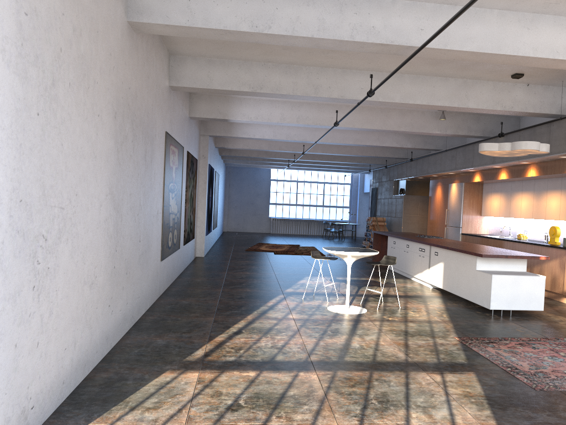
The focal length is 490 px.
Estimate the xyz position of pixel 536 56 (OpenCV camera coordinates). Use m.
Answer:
(2.74, -1.96, 5.76)

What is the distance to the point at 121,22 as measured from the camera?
498 centimetres

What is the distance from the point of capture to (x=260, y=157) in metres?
20.0

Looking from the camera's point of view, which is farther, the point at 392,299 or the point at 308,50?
the point at 392,299

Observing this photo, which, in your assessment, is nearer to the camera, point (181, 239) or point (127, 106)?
point (127, 106)

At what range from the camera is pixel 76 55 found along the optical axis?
3748mm

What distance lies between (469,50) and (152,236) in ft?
16.1

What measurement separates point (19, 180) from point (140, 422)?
72.8 inches

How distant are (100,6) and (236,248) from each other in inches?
514

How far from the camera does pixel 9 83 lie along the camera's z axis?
272 centimetres

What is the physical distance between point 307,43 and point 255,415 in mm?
4063

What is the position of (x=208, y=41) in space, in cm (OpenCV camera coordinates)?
(-142, -270, 730)

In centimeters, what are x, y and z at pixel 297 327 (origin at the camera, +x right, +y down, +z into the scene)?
(-8, 137, 639)

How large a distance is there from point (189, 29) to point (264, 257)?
977cm

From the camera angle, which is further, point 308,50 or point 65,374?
point 308,50

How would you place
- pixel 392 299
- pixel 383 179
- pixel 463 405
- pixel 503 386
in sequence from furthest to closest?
pixel 383 179 > pixel 392 299 > pixel 503 386 > pixel 463 405

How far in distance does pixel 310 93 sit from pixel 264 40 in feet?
9.13

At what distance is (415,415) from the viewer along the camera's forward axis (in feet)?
12.5

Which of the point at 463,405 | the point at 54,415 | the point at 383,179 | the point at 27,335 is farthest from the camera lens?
the point at 383,179

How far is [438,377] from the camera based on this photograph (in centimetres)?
474

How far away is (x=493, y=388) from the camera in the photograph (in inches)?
177

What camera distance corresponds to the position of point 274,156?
65.0 ft

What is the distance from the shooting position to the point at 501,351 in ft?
18.7
